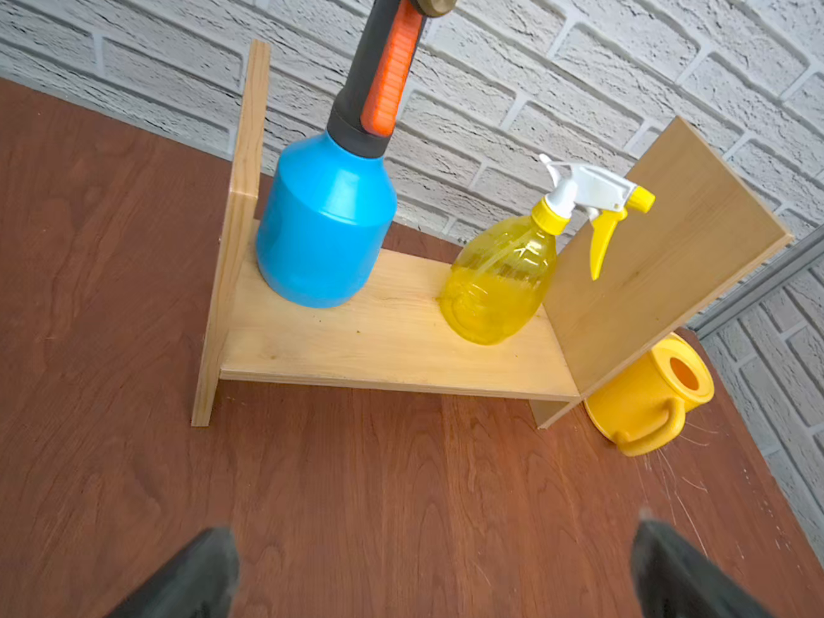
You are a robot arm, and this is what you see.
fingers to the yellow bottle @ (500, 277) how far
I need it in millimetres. Looks like 290 millimetres.
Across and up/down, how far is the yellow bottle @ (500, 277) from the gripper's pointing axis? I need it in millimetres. Move the gripper 54 millimetres to the right and 65 millimetres down.
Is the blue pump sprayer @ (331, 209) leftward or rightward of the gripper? The blue pump sprayer @ (331, 209)? left.
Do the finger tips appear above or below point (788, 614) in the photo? In the photo, the finger tips are above point (788, 614).
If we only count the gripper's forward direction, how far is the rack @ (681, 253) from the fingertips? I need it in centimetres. The rack @ (681, 253) is 28.4 centimetres ahead.
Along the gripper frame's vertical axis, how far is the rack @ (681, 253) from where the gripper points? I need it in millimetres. The up/down offset of the rack @ (681, 253) from the tool axis, in the gripper's own frame, is 46 millimetres down.
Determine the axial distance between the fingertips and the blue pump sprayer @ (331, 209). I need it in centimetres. Roughly 21.9 centimetres.
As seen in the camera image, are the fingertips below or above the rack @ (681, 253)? In the camera image, the fingertips are below the rack @ (681, 253).
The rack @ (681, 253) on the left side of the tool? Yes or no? no
